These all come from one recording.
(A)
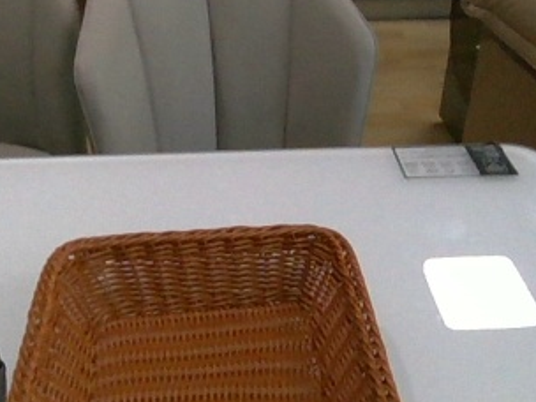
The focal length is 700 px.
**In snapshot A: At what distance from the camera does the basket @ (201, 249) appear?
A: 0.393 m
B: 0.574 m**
B

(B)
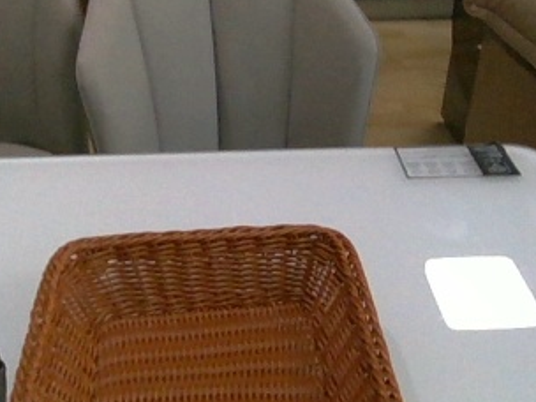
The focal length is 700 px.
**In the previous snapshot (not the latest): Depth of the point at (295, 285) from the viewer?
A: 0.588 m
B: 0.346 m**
A

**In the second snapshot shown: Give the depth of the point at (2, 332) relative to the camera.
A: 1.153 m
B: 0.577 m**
B

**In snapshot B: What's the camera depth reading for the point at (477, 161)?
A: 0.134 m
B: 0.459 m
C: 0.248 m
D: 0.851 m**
D

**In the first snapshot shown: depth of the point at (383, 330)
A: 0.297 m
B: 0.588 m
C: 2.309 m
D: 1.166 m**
B

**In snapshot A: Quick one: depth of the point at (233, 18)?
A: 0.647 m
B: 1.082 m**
B

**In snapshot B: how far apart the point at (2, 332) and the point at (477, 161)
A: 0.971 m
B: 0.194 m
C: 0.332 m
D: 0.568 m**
D

